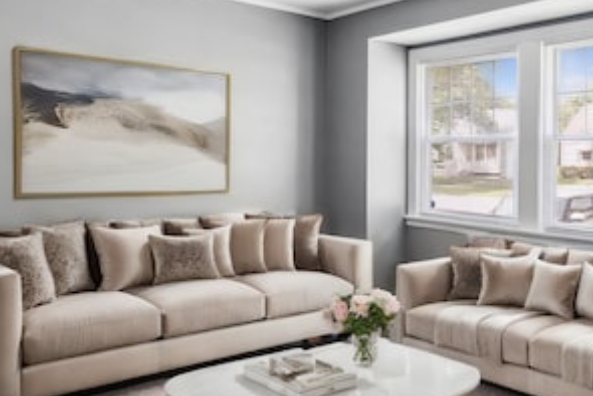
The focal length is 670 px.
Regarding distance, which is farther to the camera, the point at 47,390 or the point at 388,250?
the point at 388,250

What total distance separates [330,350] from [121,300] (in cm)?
132

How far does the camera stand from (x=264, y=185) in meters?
5.55

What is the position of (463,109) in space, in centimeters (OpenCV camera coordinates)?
(136, -72, 526)

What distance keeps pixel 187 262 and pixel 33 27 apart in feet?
5.87

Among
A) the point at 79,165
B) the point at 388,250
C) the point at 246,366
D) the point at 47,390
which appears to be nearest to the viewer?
the point at 246,366

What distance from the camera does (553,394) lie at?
3.19 m

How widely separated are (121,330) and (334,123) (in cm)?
270

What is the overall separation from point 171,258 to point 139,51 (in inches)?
60.0

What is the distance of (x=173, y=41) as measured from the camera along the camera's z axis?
501cm

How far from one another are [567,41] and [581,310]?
1.90m

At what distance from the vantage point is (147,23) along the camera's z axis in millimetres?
4886

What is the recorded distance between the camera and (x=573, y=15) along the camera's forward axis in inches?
167

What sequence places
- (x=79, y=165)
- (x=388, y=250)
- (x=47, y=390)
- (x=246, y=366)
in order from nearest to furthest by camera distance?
(x=246, y=366) → (x=47, y=390) → (x=79, y=165) → (x=388, y=250)

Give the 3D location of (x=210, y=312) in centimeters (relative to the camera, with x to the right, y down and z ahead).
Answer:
(-48, 66, 408)

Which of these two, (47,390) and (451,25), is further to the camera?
(451,25)

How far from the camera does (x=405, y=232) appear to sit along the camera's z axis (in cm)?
568

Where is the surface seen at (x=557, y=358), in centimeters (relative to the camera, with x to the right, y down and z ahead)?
(127, 78, 314)

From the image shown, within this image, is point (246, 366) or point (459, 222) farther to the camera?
point (459, 222)

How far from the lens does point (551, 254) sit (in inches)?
152

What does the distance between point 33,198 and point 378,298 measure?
8.44 feet

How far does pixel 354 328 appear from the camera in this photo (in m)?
2.99

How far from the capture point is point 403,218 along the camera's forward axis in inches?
224
